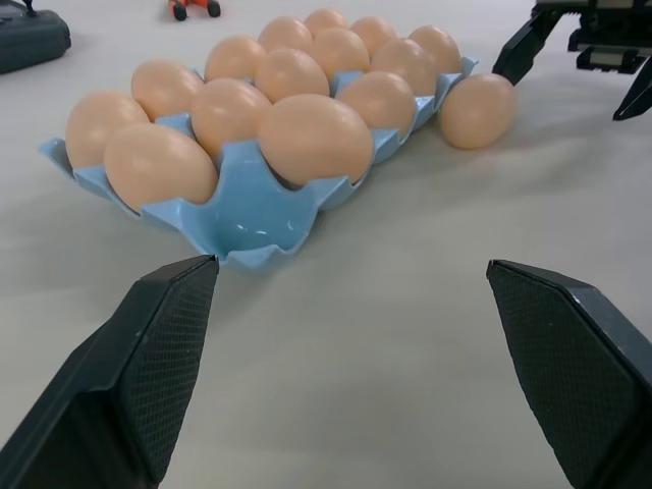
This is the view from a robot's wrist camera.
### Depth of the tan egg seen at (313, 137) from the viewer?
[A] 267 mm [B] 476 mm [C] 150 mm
C

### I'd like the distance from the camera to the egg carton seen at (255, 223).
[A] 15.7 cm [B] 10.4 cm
A

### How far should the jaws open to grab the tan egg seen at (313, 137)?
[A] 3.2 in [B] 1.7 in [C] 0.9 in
B

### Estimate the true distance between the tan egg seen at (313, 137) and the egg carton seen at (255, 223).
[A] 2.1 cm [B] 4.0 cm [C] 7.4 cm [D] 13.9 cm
B

